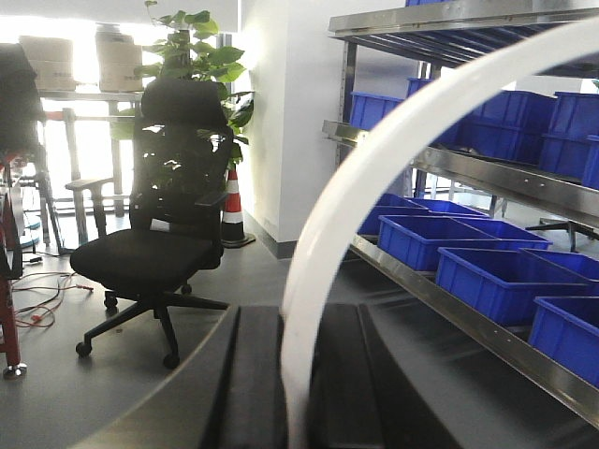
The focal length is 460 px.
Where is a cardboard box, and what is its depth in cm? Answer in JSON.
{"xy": [117, 77], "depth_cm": 275.2}
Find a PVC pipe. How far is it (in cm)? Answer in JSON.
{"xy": [447, 98], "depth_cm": 8.0}
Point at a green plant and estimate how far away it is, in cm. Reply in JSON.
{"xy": [190, 58], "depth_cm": 281.4}
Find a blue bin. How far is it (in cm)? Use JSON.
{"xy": [564, 332], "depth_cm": 138.6}
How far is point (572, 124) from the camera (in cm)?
161.1
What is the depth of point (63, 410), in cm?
159.2
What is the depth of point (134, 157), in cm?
215.6
